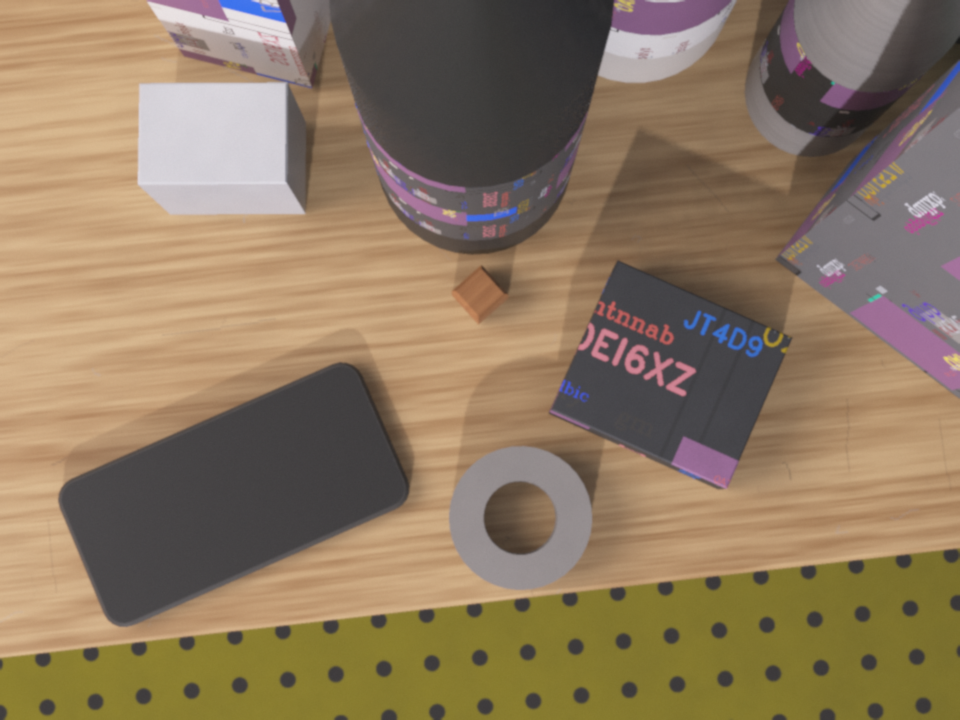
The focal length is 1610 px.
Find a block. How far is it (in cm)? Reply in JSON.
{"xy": [479, 294], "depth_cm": 70.4}
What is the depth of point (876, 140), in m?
0.660
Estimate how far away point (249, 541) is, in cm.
70.4
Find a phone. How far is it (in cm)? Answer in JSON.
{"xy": [233, 494], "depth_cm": 70.6}
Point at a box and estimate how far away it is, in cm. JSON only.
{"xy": [222, 148], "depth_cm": 65.6}
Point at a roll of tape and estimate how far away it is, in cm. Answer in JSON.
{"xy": [561, 538], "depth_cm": 69.3}
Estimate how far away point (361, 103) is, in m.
0.527
